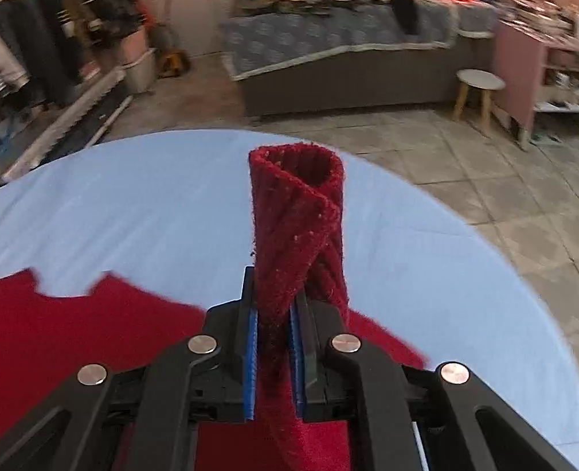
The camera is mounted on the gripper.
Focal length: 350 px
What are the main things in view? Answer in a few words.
Gripper, fabric, curved-edge surface, stool, tiled floor
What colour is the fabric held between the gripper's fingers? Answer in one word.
Red
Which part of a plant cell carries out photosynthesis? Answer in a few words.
The chloroplast
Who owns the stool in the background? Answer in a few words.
Can't tell from the photo
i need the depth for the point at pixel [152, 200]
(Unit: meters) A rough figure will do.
0.5 m
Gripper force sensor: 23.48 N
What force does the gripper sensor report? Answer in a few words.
23.48 N
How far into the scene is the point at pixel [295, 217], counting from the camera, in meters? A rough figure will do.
0.1 m
